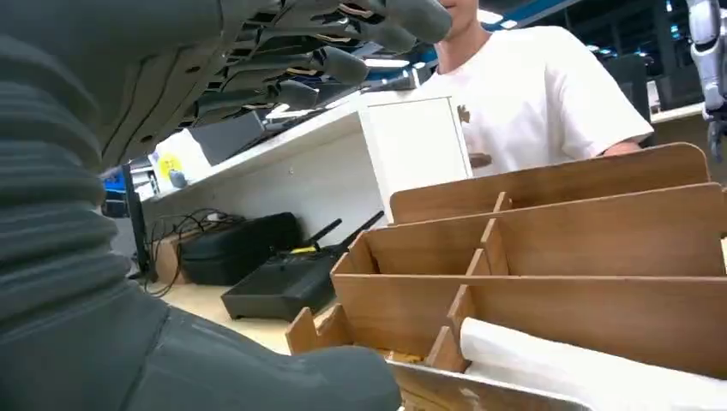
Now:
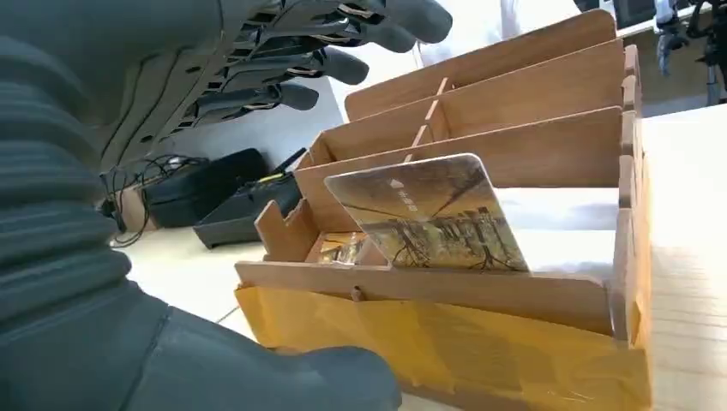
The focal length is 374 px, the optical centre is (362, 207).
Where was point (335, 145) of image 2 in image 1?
[377, 248]
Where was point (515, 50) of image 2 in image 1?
[587, 173]
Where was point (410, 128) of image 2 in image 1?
[462, 243]
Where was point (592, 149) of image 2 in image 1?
[698, 323]
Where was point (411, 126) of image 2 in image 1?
[463, 240]
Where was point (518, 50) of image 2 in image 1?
[590, 174]
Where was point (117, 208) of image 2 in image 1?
[151, 256]
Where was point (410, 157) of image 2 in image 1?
[464, 289]
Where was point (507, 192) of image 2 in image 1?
[585, 358]
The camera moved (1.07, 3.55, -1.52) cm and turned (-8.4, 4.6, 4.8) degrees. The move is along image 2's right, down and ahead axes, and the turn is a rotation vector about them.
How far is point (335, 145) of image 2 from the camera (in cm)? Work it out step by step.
In image 1: (377, 248)
Lens distortion: small
Corrected for the turn = (377, 248) rotated by (8.4, -4.6, -4.8) degrees = (348, 193)
Shift in y = 193 - 145 = 48 px
Pixels from centre = 193 - 207 = -14 px
Depth = (focal length * move down - pixels from centre * move ahead) / shift = (374 * 3.55 - (-14) * (-1.52)) / 48 = (1327.7 - 21.28) / 48 = 1306.42 / 48 = 27.2 cm
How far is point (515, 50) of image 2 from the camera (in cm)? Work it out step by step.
In image 1: (587, 173)
Lens distortion: small
Corrected for the turn = (587, 173) rotated by (8.4, -4.6, -4.8) degrees = (548, 102)
Shift in y = 102 - 50 = 52 px
Pixels from centre = 102 - 207 = -105 px
Depth = (focal length * move down - pixels from centre * move ahead) / shift = (374 * 3.55 - (-105) * (-1.52)) / 52 = (1327.7 - 159.6) / 52 = 1168.1 / 52 = 22.5 cm
